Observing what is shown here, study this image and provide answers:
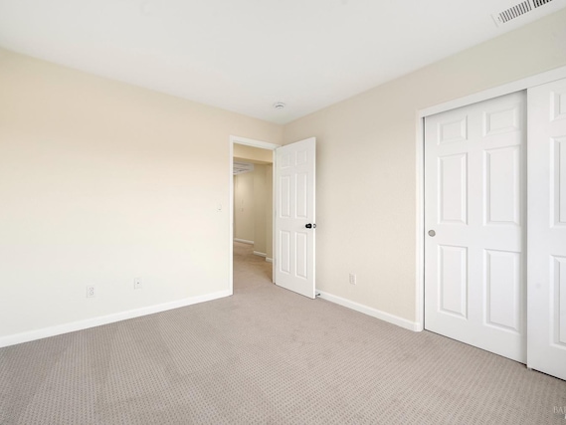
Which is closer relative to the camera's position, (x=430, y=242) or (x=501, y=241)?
(x=501, y=241)

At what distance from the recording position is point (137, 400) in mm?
1529

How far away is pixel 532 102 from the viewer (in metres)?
1.98

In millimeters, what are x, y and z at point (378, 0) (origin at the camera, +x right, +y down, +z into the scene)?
(614, -1376, 1695)

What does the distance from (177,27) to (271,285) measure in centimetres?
339

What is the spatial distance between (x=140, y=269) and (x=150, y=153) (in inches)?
51.6

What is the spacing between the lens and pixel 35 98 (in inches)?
86.6

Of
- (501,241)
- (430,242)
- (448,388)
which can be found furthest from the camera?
(430,242)

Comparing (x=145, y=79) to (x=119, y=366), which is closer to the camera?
(x=119, y=366)

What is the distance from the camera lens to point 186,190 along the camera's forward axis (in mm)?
3118

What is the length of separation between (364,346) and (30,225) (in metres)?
3.16

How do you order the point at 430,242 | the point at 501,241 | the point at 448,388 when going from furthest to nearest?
the point at 430,242
the point at 501,241
the point at 448,388

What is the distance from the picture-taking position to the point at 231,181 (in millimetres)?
3542

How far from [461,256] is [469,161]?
0.84 metres

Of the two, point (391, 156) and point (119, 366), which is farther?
point (391, 156)

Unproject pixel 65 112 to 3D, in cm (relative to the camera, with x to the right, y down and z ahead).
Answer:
(-210, -95, 234)

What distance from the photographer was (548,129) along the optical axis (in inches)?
75.6

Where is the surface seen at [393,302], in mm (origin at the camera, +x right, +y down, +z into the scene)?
(1152, 946, 2754)

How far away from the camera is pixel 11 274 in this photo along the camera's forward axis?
82.1 inches

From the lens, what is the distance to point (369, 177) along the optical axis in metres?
2.96

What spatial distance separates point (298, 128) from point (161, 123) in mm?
1921

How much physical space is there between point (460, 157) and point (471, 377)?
1.76m

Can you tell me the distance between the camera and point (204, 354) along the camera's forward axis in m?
2.06
